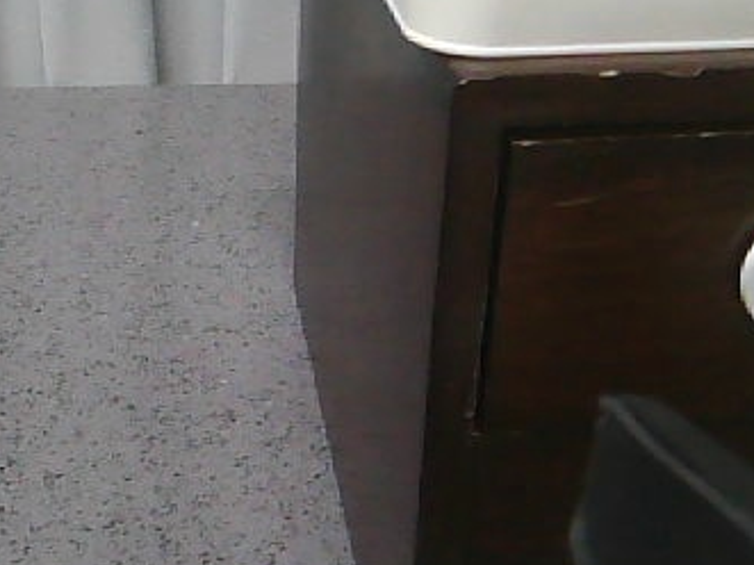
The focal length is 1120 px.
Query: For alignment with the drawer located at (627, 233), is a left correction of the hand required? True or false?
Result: false
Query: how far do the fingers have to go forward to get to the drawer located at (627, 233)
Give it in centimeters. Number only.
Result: 13.3
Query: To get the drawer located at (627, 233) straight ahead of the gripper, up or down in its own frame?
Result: down
